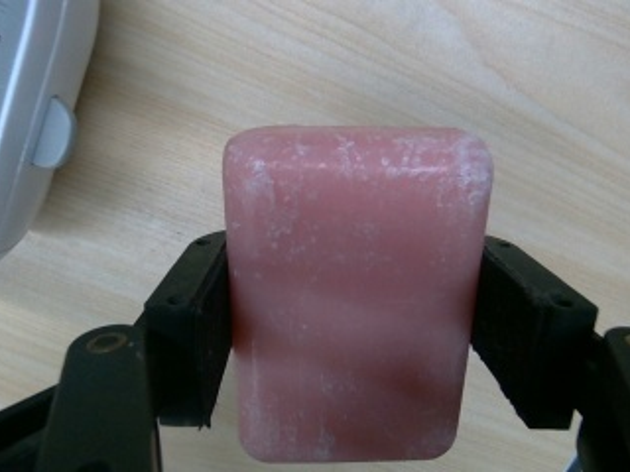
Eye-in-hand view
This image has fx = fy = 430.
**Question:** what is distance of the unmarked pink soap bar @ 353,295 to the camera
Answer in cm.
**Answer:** Along the camera's viewing axis, the unmarked pink soap bar @ 353,295 is 8.4 centimetres out.

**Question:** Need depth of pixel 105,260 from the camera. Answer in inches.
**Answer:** Measured from the camera, pixel 105,260 is 6.7 inches away.

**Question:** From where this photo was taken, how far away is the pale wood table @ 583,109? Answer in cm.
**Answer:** The depth of the pale wood table @ 583,109 is 15.6 centimetres.

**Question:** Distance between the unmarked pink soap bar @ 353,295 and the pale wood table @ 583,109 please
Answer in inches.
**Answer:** Measured in 3D, the distance from the unmarked pink soap bar @ 353,295 to the pale wood table @ 583,109 is 5.1 inches.

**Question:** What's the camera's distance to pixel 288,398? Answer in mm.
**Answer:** From where the picture was taken, pixel 288,398 is about 90 millimetres away.

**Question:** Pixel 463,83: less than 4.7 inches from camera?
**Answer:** no

